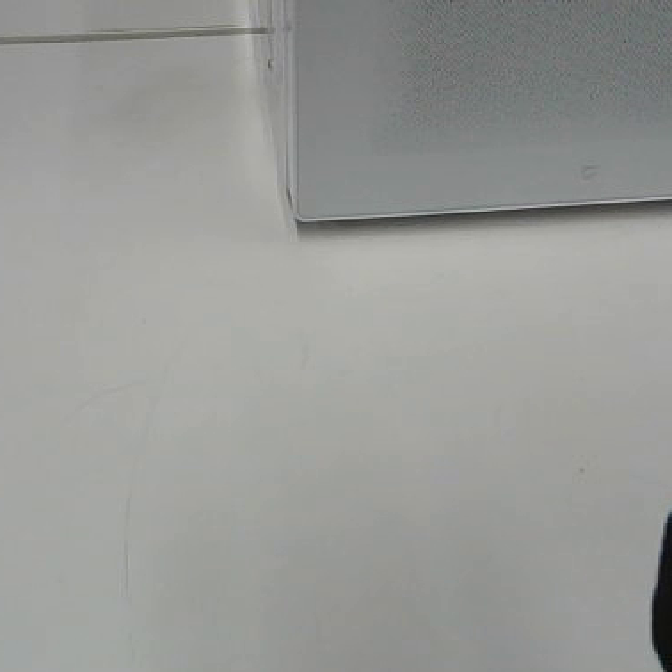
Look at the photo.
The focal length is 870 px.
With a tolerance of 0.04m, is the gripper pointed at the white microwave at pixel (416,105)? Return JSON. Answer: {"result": false}
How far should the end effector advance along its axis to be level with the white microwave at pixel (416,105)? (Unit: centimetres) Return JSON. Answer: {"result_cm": 39.1}
